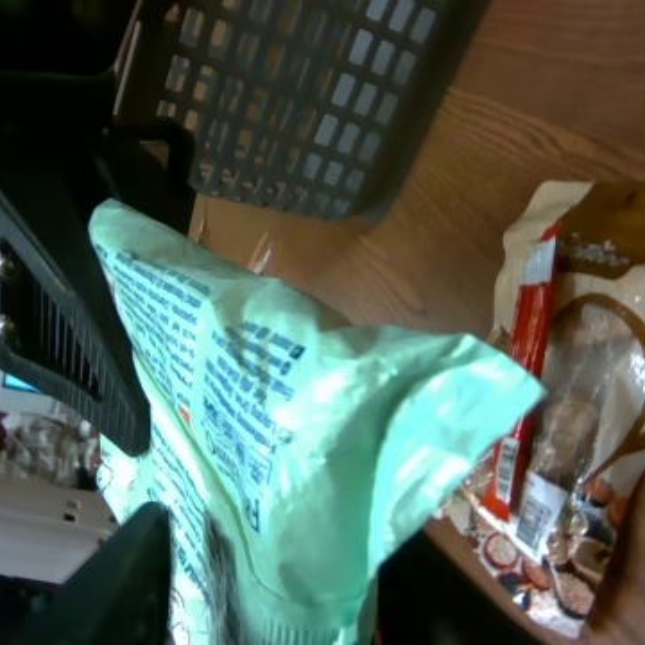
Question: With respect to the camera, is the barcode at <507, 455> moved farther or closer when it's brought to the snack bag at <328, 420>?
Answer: Closer

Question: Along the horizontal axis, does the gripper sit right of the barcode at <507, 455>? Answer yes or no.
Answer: No

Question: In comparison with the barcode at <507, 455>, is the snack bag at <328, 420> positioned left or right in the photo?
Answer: Left

